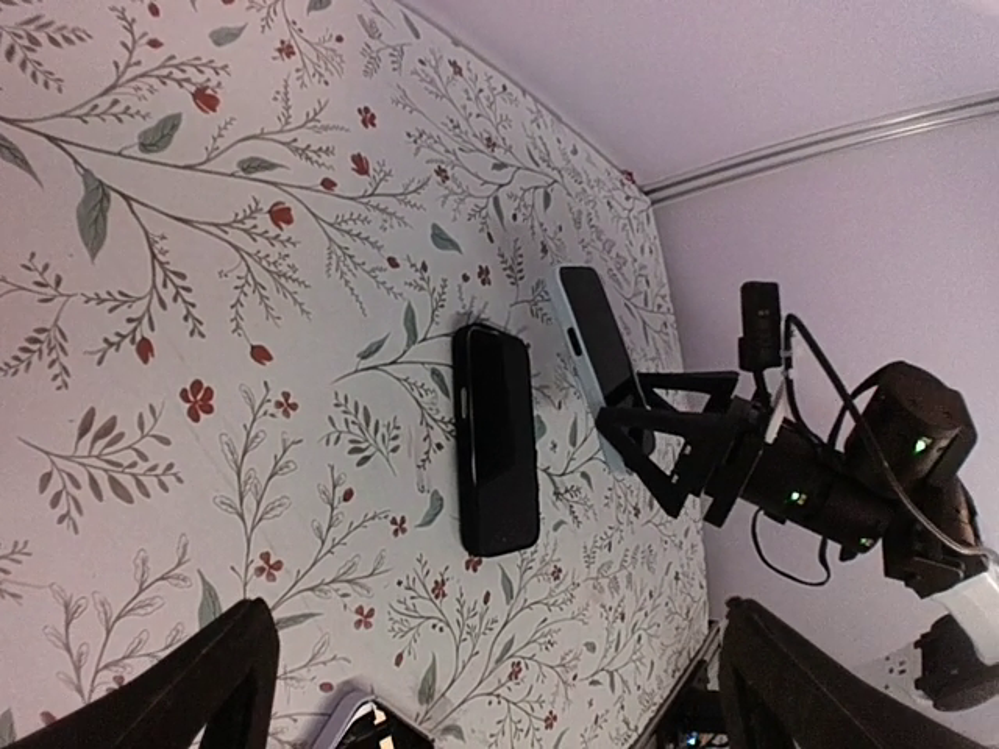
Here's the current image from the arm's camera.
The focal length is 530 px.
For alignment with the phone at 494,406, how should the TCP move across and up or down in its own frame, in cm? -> 0.2 left, 8.5 down
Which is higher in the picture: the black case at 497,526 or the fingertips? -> the black case at 497,526
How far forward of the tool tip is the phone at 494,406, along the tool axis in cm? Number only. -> 24.1
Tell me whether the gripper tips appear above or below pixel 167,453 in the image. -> below
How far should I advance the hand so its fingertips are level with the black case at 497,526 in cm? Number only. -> 19.2
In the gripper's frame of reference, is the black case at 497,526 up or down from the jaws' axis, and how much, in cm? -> 14.6 down
